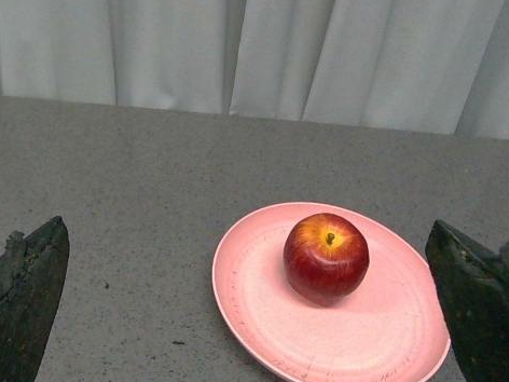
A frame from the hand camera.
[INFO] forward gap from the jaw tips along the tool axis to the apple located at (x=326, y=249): 21.9 cm.
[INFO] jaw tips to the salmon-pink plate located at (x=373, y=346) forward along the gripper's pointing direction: 16.8 cm.
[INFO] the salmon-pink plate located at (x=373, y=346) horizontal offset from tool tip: 14.3 cm to the right.
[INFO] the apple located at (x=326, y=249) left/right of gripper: Right.
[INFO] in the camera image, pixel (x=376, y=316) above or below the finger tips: Below.
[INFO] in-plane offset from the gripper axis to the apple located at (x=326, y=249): 10.2 cm to the right, 20.6 cm down.
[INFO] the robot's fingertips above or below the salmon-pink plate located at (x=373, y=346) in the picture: Above.
